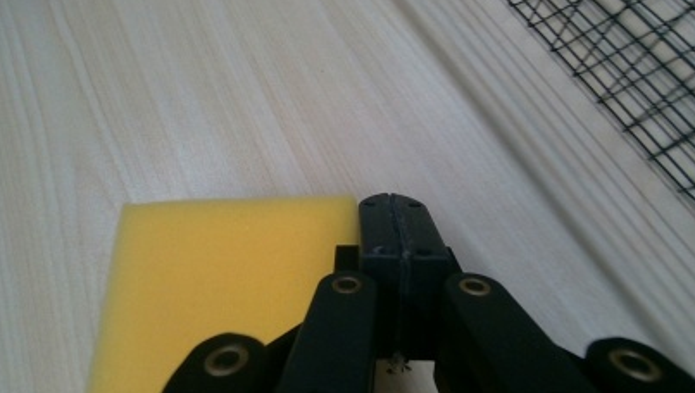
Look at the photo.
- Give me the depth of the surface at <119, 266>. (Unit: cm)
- 11.1 cm
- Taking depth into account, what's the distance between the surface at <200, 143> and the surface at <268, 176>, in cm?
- 3.2 cm
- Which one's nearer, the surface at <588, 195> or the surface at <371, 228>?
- the surface at <371, 228>
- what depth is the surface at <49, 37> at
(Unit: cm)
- 17.5 cm
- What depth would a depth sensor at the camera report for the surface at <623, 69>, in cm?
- 13.7 cm
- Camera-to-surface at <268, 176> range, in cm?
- 14.1 cm
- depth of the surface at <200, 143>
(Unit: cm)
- 14.9 cm
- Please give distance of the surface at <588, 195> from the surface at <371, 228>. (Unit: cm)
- 8.5 cm
